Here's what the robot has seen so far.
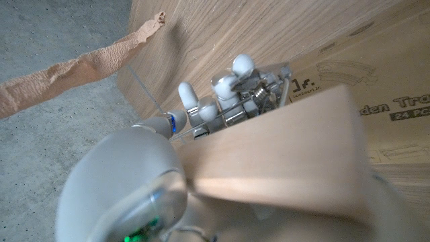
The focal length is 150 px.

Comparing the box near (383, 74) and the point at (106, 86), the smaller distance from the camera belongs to the box near (383, 74).
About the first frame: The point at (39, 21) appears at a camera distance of 61.5 cm.
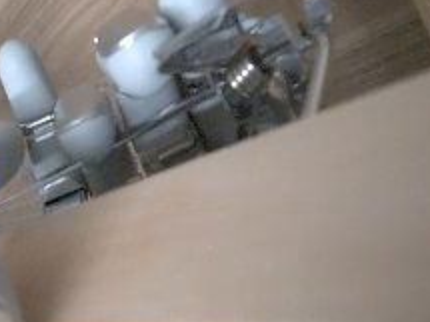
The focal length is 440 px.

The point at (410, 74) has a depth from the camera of 30.7 cm.
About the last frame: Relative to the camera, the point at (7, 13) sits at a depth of 38.2 cm.
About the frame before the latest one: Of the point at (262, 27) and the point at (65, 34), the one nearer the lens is the point at (262, 27).
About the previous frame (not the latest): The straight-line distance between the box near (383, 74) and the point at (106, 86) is 87.2 cm.
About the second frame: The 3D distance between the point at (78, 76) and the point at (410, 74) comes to 25.8 cm.
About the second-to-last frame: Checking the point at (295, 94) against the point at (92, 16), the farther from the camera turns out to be the point at (92, 16).
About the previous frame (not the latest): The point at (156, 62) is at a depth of 44.6 cm.
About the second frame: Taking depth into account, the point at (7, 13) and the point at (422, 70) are 32.7 cm apart.
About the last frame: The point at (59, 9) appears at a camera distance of 36.0 cm.
